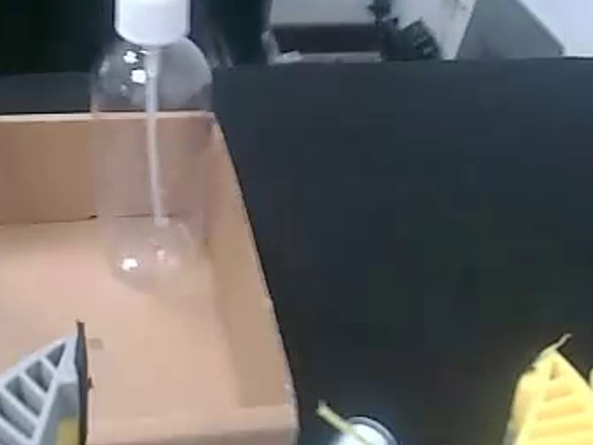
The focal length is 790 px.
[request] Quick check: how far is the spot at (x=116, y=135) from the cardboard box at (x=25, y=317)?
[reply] Around 8 centimeters.
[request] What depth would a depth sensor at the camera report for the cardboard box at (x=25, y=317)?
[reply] 30 centimeters from the camera.
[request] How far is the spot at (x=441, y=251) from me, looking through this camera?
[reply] It's roughly 36 centimeters from the lens.
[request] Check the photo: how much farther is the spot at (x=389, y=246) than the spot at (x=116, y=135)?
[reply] It's 8 centimeters deeper.
